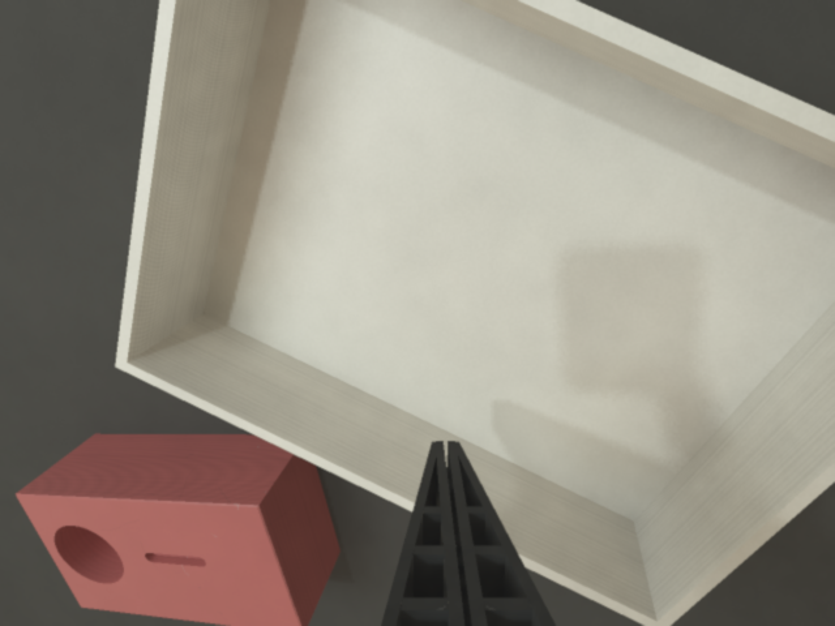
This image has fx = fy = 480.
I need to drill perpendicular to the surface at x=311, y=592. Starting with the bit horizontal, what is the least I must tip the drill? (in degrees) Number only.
0
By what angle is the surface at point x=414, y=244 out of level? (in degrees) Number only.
0
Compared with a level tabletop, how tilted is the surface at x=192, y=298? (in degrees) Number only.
90
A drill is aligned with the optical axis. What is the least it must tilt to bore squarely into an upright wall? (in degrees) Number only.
64
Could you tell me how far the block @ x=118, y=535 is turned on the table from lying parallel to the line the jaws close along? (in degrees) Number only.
9
